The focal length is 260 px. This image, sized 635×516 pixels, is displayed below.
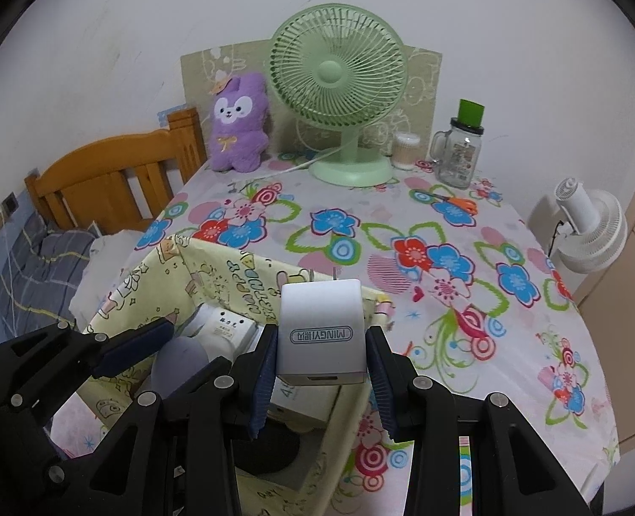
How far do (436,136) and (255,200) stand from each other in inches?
17.43

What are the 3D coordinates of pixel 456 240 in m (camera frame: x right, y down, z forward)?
(0.208, -0.027, 0.353)

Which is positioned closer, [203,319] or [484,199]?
[203,319]

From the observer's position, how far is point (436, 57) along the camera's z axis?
40.7 centimetres

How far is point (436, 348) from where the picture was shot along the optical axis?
23.2 cm

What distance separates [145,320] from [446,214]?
44.6cm

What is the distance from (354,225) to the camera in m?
0.373

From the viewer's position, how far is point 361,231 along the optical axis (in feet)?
1.189

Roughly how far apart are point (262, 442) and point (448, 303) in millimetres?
239

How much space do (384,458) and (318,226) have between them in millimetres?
299

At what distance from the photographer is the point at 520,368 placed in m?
0.200

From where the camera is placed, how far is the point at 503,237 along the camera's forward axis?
365mm

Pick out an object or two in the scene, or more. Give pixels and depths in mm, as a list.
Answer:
- white charger (320, 332): 106 mm

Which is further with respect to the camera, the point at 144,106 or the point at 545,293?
the point at 144,106

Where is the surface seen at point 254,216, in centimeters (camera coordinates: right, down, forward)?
(-9.7, -6.4, 39.3)

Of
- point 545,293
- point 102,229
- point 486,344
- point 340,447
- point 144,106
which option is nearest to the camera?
point 340,447

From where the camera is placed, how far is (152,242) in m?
0.358

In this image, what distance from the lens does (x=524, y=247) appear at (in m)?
0.348
